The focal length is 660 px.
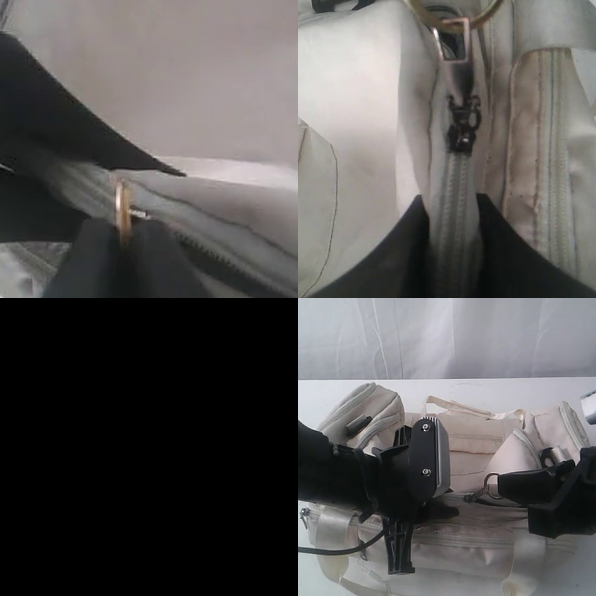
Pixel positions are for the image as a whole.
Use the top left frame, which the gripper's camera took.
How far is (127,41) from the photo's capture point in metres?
0.31

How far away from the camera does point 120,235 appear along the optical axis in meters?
0.11

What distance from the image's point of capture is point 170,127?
0.32 m

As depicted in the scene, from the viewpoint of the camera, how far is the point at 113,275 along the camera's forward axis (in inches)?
3.90

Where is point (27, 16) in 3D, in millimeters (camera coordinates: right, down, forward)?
(-49, -53, 264)

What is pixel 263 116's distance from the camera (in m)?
0.33

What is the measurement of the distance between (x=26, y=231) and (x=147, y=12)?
16.2 cm

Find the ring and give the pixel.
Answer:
(123, 202)

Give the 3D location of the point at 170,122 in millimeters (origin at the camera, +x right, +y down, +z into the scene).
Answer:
(10, -13, 316)

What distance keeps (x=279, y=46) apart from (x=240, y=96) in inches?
1.47

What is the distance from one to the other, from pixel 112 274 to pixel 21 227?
9.0 centimetres

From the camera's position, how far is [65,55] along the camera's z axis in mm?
277

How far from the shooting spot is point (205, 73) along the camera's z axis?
13.12 inches

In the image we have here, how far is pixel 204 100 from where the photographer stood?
1.075ft
